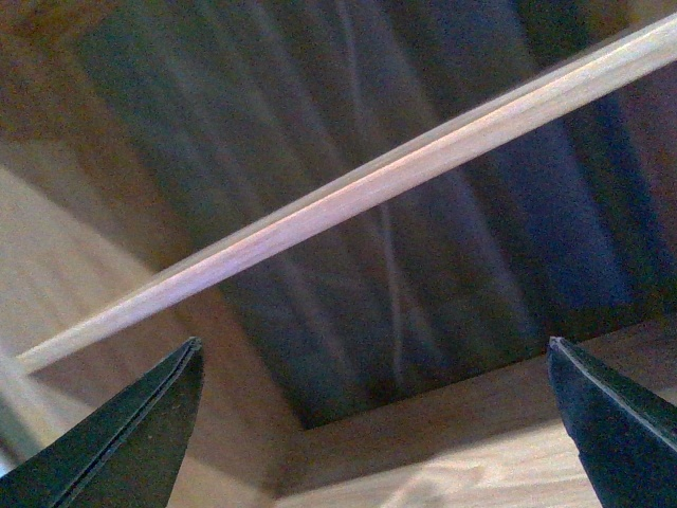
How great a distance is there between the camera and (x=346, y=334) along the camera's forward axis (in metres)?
0.713

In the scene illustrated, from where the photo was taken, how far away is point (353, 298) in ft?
2.255

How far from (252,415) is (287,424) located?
0.087 m

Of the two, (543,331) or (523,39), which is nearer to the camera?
(523,39)

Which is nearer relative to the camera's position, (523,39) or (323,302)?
(523,39)

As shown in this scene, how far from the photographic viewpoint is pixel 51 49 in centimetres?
51.9

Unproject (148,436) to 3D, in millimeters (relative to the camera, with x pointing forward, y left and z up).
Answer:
(76, 34, -32)

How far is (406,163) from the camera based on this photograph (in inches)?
9.10

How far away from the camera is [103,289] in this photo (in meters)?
0.445

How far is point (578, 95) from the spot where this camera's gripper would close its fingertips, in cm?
18.1

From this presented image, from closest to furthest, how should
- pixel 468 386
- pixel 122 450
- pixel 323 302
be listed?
1. pixel 122 450
2. pixel 468 386
3. pixel 323 302

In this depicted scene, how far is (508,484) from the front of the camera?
0.421 metres

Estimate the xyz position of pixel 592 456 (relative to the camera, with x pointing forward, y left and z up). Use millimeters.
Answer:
(85, -52, -40)

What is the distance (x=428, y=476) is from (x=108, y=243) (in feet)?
1.492

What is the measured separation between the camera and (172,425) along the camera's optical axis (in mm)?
84

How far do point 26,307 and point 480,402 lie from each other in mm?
524

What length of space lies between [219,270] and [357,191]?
106mm

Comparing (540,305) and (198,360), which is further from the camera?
(540,305)

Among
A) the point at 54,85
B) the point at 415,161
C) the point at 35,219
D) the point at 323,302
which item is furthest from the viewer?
the point at 323,302

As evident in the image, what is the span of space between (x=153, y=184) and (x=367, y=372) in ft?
1.486

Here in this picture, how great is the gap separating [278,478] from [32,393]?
349mm

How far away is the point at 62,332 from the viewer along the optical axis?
0.332 m

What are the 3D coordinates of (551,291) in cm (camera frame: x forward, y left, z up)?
(63.2, -32.2, -4.9)

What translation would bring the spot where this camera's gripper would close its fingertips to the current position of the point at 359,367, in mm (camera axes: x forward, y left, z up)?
(628, -28, -166)

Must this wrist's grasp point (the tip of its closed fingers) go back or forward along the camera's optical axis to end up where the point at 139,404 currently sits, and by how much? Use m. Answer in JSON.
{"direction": "back", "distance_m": 0.026}

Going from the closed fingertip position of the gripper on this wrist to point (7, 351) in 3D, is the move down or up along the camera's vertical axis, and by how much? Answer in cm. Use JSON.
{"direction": "down", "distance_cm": 5.4}

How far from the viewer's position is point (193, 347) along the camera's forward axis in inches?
3.66
